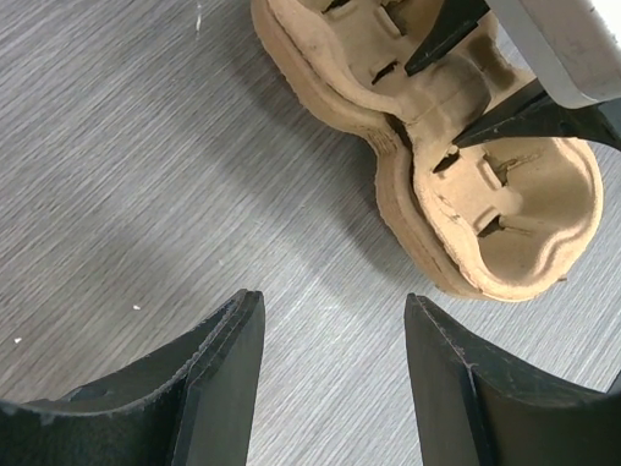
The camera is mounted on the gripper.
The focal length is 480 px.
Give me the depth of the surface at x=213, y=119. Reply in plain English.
0.275 m, roughly.
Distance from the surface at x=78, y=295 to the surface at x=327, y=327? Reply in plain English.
Looks like 0.135 m.
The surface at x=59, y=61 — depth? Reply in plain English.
The depth is 0.256 m.
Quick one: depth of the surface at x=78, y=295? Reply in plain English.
Around 0.251 m.
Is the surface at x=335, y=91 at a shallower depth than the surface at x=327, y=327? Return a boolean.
True
